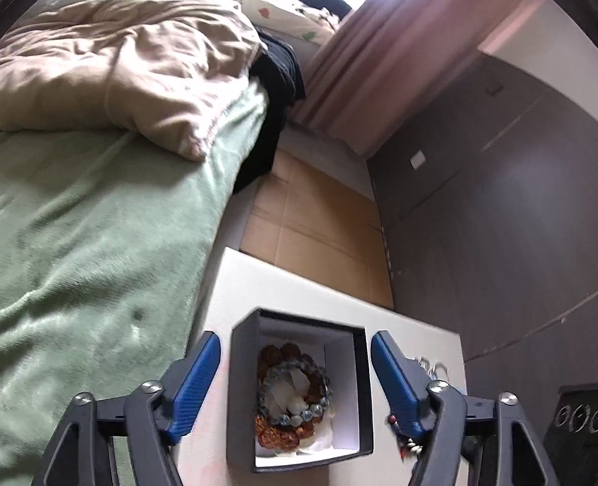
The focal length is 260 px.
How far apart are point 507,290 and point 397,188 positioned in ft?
2.787

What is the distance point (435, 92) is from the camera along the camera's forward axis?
3.884ft

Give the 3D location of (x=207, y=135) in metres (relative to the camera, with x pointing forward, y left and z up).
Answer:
(0.318, 0.122, 0.149)

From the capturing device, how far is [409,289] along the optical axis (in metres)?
0.993

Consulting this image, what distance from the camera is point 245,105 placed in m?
0.456

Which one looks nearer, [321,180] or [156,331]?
[156,331]

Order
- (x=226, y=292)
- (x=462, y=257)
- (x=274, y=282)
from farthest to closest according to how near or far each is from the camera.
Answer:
(x=462, y=257)
(x=274, y=282)
(x=226, y=292)

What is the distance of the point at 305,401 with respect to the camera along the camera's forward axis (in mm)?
189

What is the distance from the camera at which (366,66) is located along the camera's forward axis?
3.780 feet

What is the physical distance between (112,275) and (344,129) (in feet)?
5.150

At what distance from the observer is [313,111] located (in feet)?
4.558

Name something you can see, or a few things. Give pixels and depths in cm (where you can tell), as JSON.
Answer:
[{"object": "grey-green bead bracelet", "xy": [304, 412]}, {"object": "brown bead bracelet", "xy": [287, 430]}, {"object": "green bed", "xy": [60, 247]}, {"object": "black box", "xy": [359, 394], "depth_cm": 18.8}, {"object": "white table", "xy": [274, 285], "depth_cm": 26.3}]

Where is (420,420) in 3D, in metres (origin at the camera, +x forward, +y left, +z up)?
(0.060, -0.039, -0.054)

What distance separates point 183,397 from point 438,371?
0.389 m

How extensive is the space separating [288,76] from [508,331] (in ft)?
3.153

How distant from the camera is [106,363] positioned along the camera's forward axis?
0.138 m

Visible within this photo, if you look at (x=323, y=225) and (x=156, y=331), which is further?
(x=323, y=225)

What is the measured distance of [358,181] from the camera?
149.3cm
